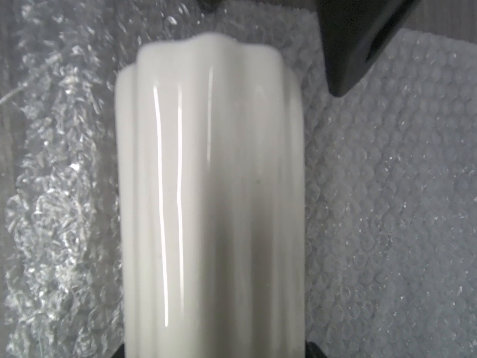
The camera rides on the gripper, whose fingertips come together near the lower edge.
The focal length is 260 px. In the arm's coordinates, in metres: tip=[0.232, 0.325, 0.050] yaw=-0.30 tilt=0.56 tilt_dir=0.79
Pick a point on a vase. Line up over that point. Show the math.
Vase: at (212, 175)
Where the gripper would land: (205, 320)
Error right in the image ≈ -0.012 m (measured in the arm's xy plane; from this camera angle, the point appears right of the landing spot)
Error up in the image ≈ 0.057 m
Image right, in the arm's axes = (cos(yaw), sin(yaw)) = (cos(-0.30), sin(-0.30)) = (0.955, -0.296)
Image up, in the arm's axes = (-sin(yaw), cos(yaw)) = (0.296, 0.955)
Move = error right × image right + error up × image up = -0.012 × (0.955, -0.296) + 0.057 × (0.296, 0.955) = (0.005, 0.058) m
New position = tip + move = (0.232, 0.325) + (0.005, 0.058) = (0.237, 0.383) m
Length of the move = √(0.005² + 0.058²) = 0.058 m
Lined up before moving (within 0.02 m)? 0.058 ≥ 0.02, so no
